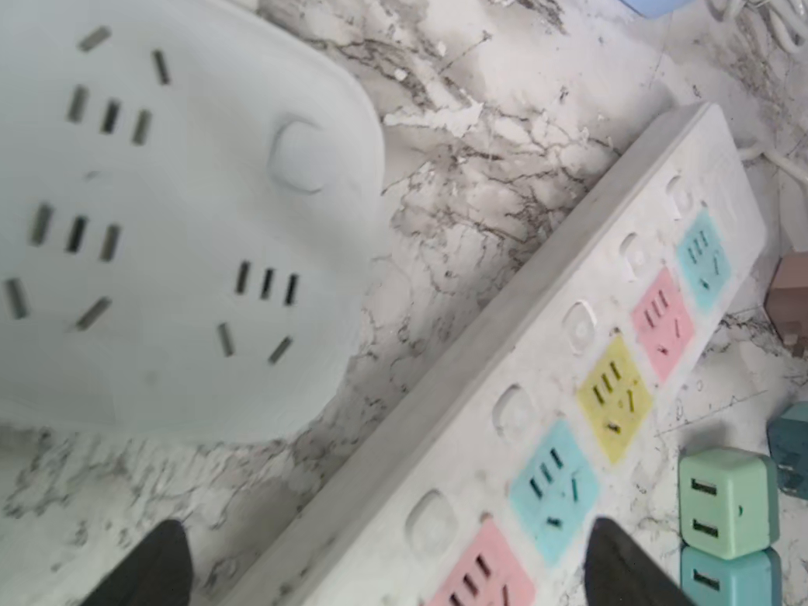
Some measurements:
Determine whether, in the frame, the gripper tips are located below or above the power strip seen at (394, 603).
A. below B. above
B
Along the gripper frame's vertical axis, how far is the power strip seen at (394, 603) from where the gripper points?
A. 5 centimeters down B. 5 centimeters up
A
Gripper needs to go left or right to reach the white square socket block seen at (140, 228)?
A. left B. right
A
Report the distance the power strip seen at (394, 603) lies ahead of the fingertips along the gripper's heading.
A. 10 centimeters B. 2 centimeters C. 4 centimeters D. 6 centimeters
B
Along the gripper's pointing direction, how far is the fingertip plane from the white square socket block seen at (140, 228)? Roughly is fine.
4 centimeters
